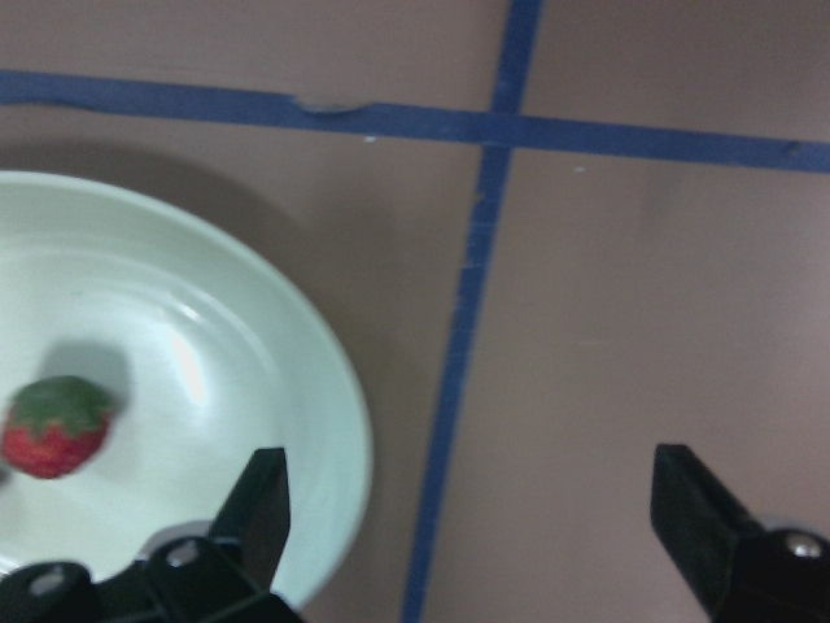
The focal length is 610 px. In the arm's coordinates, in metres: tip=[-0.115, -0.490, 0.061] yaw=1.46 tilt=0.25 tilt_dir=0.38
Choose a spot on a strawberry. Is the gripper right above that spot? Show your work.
Strawberry: at (59, 415)
Where the gripper would land: (439, 343)
Offset right in the image ≈ -0.119 m
Offset up in the image ≈ 0.000 m
Image right, in the arm's axes = (cos(yaw), sin(yaw)) = (cos(1.46), sin(1.46)) = (0.111, 0.994)
Image up, in the arm's axes = (-sin(yaw), cos(yaw)) = (-0.994, 0.111)
Move = offset right × image right + offset up × image up = -0.119 × (0.111, 0.994) + 0.000 × (-0.994, 0.111) = (-0.013, -0.118) m
Goal = tip + move = (-0.115, -0.490) + (-0.013, -0.118) = (-0.128, -0.608) m
Distance to move = √((-0.013)² + (-0.118)²) = 0.119 m
Lined up (within 0.02 m)? 0.119 ≥ 0.02, so no
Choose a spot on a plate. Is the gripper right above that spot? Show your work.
Plate: at (127, 295)
Where the gripper would land: (439, 343)
Offset right in the image ≈ -0.099 m
Offset up in the image ≈ 0.030 m
Image right, in the arm's axes = (cos(yaw), sin(yaw)) = (cos(1.46), sin(1.46)) = (0.111, 0.994)
Image up, in the arm's axes = (-sin(yaw), cos(yaw)) = (-0.994, 0.111)
Move = offset right × image right + offset up × image up = -0.099 × (0.111, 0.994) + 0.030 × (-0.994, 0.111) = (-0.041, -0.095) m
Goal = tip + move = (-0.115, -0.490) + (-0.041, -0.095) = (-0.156, -0.585) m
Distance to move = √((-0.041)² + (-0.095)²) = 0.103 m
Lined up (within 0.02 m)? 0.103 ≥ 0.02, so no
